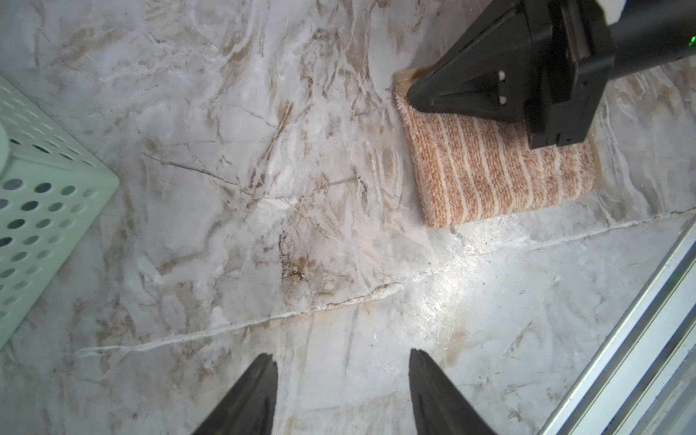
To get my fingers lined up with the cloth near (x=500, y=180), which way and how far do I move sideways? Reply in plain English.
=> Centering the tool tip on the cloth near (x=500, y=180) calls for a sideways translation of 0.127m to the right.
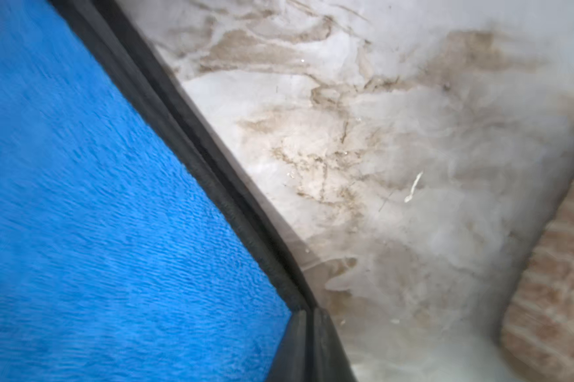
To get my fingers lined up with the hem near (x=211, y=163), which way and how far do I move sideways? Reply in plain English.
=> Centering the tool tip on the hem near (x=211, y=163) calls for a sideways translation of 0.050m to the left.
